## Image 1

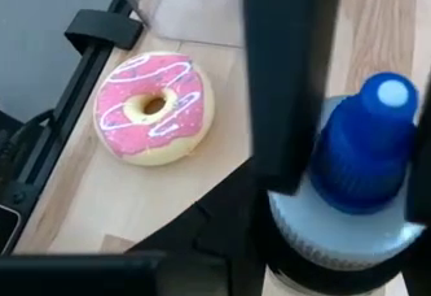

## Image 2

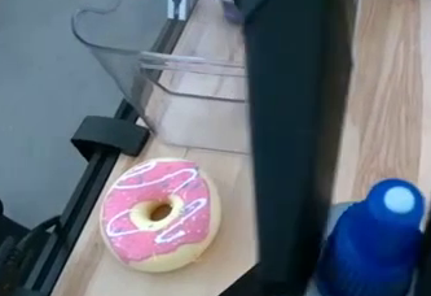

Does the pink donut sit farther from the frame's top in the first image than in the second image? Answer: no
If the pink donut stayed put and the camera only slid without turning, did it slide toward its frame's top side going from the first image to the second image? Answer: yes
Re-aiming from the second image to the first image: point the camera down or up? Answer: down
